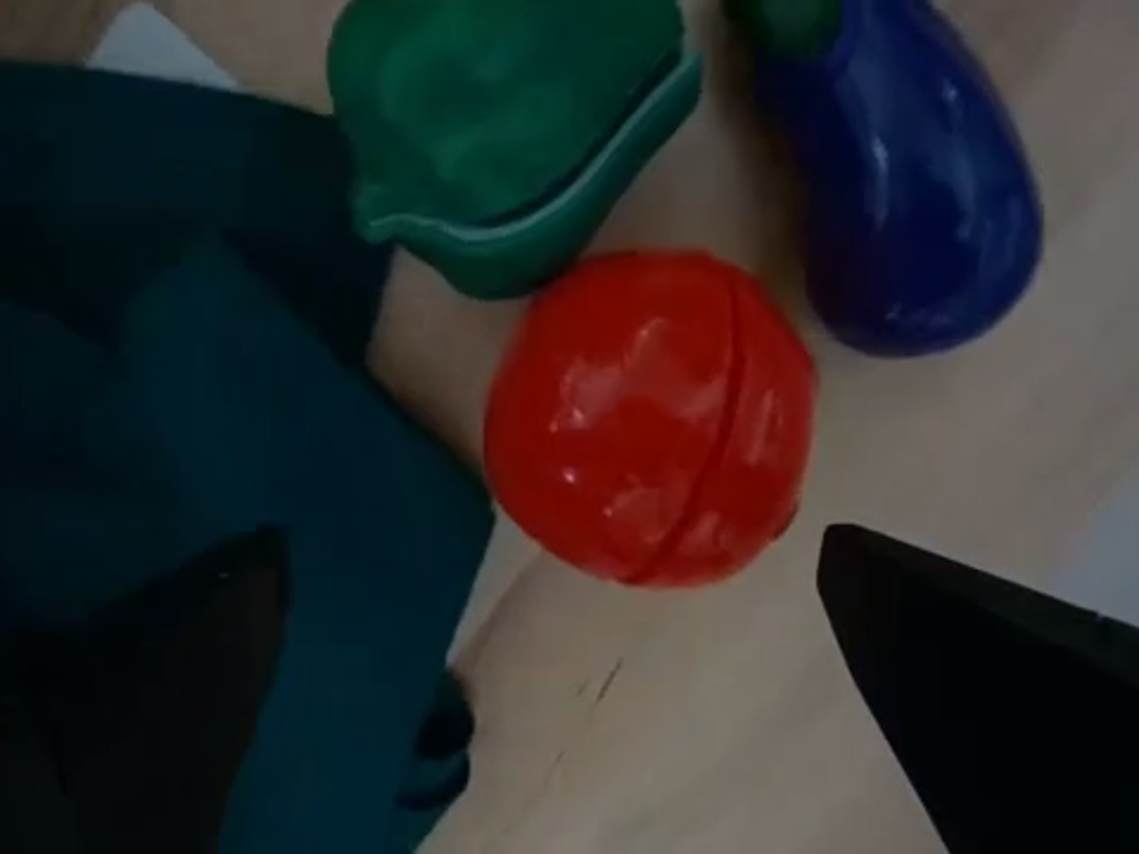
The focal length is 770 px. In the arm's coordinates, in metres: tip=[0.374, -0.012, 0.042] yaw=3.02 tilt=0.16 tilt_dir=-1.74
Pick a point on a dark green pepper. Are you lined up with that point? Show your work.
Dark green pepper: at (508, 107)
Going straight down, the gripper lands at: (558, 559)
Offset right in the image ≈ -0.007 m
Offset up in the image ≈ 0.063 m
Image right, in the arm's axes = (cos(yaw), sin(yaw)) = (cos(3.02), sin(3.02)) = (-0.993, 0.121)
Image up, in the arm's axes = (-sin(yaw), cos(yaw)) = (-0.121, -0.993)
Move = offset right × image right + offset up × image up = -0.007 × (-0.993, 0.121) + 0.063 × (-0.121, -0.993) = (-0.001, -0.063) m
Goal = tip + move = (0.374, -0.012) + (-0.001, -0.063) = (0.373, -0.075) m
Length of the move = √((-0.001)² + (-0.063)²) = 0.063 m
Lined up (within 0.02 m)? 0.063 ≥ 0.02, so no
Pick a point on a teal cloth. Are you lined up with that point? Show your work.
Teal cloth: at (8, 406)
Going straight down, the gripper lands at: (558, 559)
Offset right in the image ≈ -0.093 m
Offset up in the image ≈ 0.020 m
Image right, in the arm's axes = (cos(yaw), sin(yaw)) = (cos(3.02), sin(3.02)) = (-0.993, 0.121)
Image up, in the arm's axes = (-sin(yaw), cos(yaw)) = (-0.121, -0.993)
Move = offset right × image right + offset up × image up = -0.093 × (-0.993, 0.121) + 0.020 × (-0.121, -0.993) = (0.090, -0.031) m
Goal = tip + move = (0.374, -0.012) + (0.090, -0.031) = (0.464, -0.043) m
Length of the move = √(0.090² + (-0.031)²) = 0.095 m
Lined up (within 0.02 m)? 0.095 ≥ 0.02, so no
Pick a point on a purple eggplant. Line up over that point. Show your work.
Purple eggplant: at (912, 164)
Going straight down, the gripper lands at: (558, 559)
Offset right in the image ≈ 0.052 m
Offset up in the image ≈ 0.057 m
Image right, in the arm's axes = (cos(yaw), sin(yaw)) = (cos(3.02), sin(3.02)) = (-0.993, 0.121)
Image up, in the arm's axes = (-sin(yaw), cos(yaw)) = (-0.121, -0.993)
Move = offset right × image right + offset up × image up = 0.052 × (-0.993, 0.121) + 0.057 × (-0.121, -0.993) = (-0.059, -0.050) m
Goal = tip + move = (0.374, -0.012) + (-0.059, -0.050) = (0.315, -0.062) m
Length of the move = √((-0.059)² + (-0.050)²) = 0.077 m
Lined up already (within 0.02 m)? 0.077 ≥ 0.02, so no
